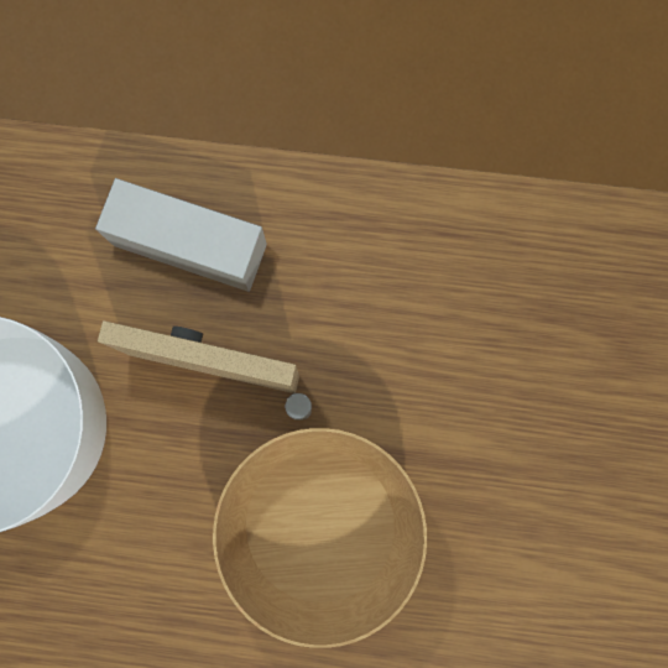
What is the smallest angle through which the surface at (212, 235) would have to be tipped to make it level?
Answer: 0 deg
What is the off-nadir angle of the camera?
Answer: 8 deg
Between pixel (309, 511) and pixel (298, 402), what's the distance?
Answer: 12.5 cm
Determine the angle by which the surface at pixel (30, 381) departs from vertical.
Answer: 90 deg
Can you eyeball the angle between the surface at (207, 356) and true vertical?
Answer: 90 deg
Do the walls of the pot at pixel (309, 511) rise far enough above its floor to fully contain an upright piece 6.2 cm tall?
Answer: Yes
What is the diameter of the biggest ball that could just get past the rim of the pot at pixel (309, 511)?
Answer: 19.8 cm
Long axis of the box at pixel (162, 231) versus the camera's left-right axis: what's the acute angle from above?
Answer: 19 deg
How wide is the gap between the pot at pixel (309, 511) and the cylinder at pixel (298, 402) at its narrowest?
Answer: 1.4 cm
